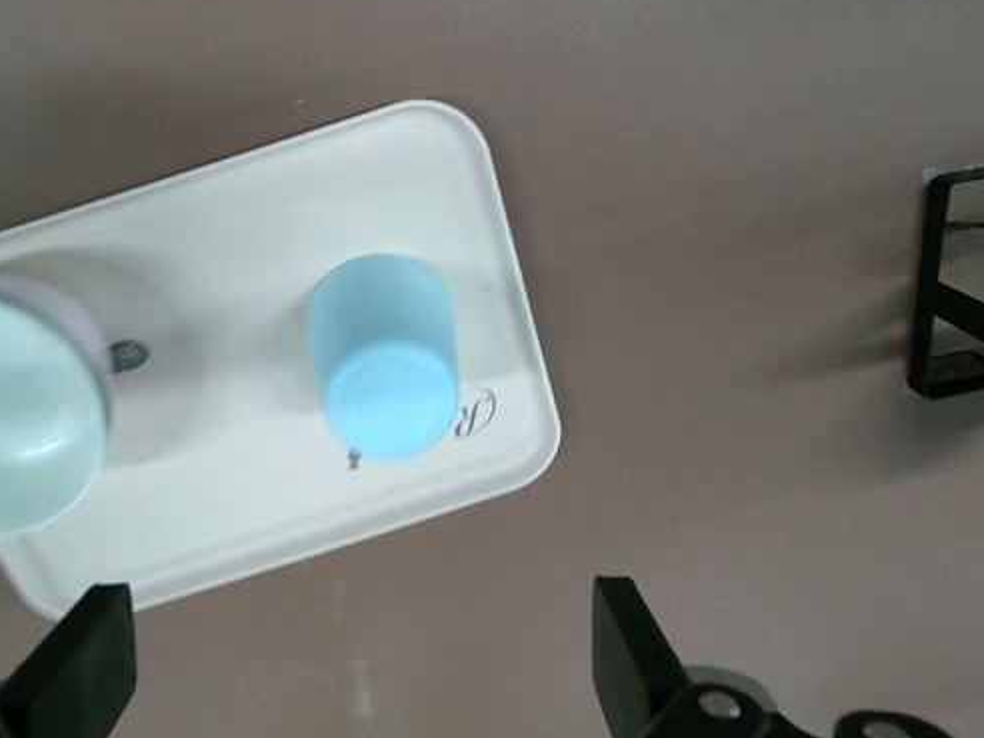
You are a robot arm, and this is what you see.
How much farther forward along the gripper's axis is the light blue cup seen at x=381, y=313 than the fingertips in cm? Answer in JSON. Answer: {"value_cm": 16.9}
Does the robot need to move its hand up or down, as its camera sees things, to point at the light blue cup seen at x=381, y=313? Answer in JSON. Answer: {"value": "up"}
